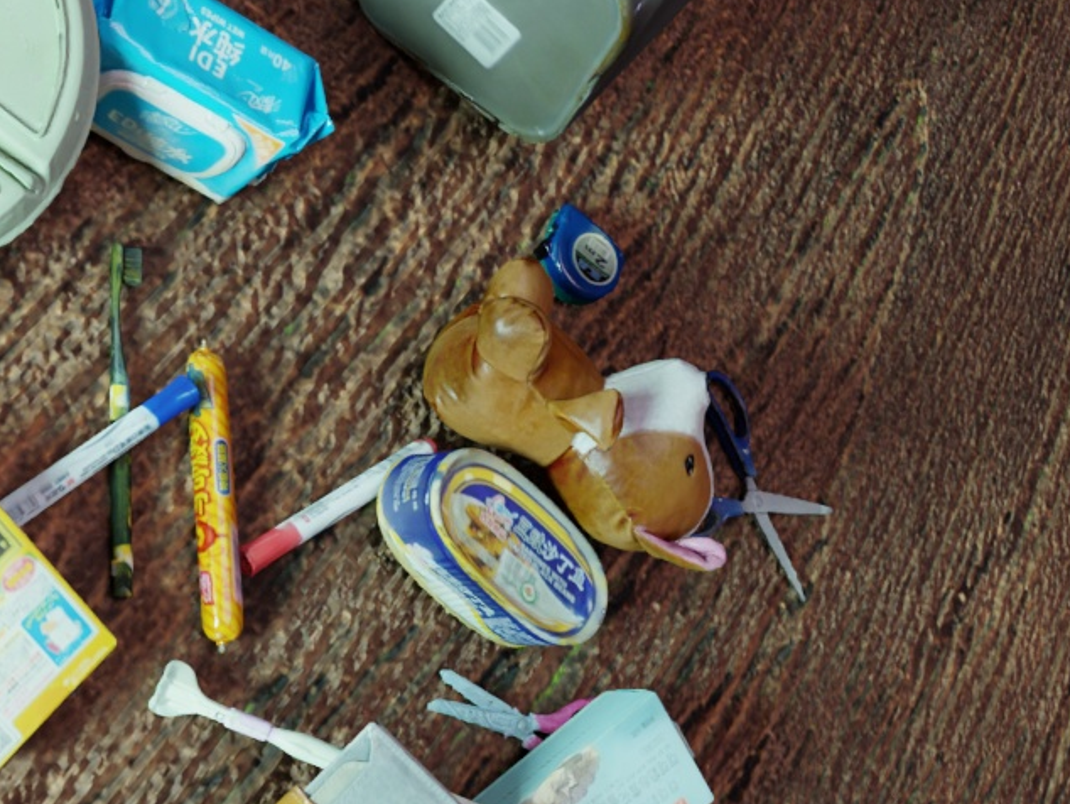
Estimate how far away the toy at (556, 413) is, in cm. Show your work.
Edges: (427, 351), (725, 552)
Physical size across the view ≈ 20.5 cm
Size in pixels = √((725 − 427)² + (552 − 351)²) = 359 px
Focal length ≈ 1550 px
Depth = focal length × physical size ÷ size in pixels = 1550 × 20.5 ÷ 359 = 88.5 cm
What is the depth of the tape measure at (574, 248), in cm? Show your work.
Edges: (545, 223), (613, 290)
Physical size across the view ≈ 6.0 cm
Size in pixels = √((613 − 545)² + (290 − 223)²) = 95 px
Depth = focal length × physical size ÷ size in pixels = 1550 × 6.0 ÷ 95 = 97.9 cm
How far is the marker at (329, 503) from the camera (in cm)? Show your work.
Edges: (242, 563), (435, 445)
Physical size across the view ≈ 12.4 cm
Size in pixels = √((435 − 242)² + (563 − 445)²) = 226 px
Depth = focal length × physical size ÷ size in pixels = 1550 × 12.4 ÷ 226 = 85.0 cm
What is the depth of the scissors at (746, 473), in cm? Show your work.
Edges: (709, 371), (801, 601)
Physical size across the view ≈ 16.5 cm
Size in pixels = √((801 − 709)² + (601 − 371)²) = 248 px
Depth = focal length × physical size ÷ size in pixels = 1550 × 16.5 ÷ 248 = 103.1 cm
